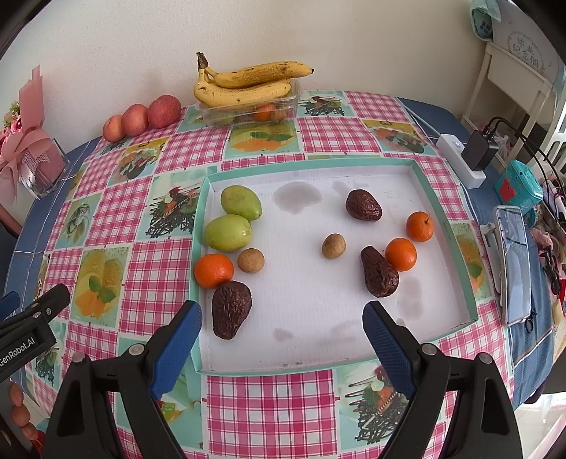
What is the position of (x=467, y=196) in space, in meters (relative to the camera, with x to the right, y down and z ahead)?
(0.302, -0.060, 0.275)

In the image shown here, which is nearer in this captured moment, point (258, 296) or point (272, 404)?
point (272, 404)

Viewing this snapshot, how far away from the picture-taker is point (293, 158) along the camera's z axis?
31.6 centimetres

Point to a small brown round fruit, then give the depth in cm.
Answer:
(250, 261), 21.9 cm

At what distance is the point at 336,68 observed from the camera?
0.412 meters

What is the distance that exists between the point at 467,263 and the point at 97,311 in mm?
504

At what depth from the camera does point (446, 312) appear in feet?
0.637

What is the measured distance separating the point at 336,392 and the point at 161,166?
40.6 cm

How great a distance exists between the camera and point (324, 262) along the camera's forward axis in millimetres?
236

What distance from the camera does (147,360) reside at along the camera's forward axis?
2.34 inches

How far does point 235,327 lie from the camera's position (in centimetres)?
18.9

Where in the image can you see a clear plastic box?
(285, 108)

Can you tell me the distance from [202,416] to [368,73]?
0.680 metres

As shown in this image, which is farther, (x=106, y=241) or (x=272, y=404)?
(x=106, y=241)

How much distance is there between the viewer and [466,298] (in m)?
0.185

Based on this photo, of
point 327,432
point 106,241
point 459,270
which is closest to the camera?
point 327,432

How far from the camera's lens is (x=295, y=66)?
325mm

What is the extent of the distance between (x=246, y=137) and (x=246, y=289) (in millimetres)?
264

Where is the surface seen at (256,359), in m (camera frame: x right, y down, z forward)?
(-0.025, 0.124, 0.188)

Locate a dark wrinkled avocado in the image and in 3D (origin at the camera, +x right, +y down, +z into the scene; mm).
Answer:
(232, 308), at (-45, 69, 186)

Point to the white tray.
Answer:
(442,247)
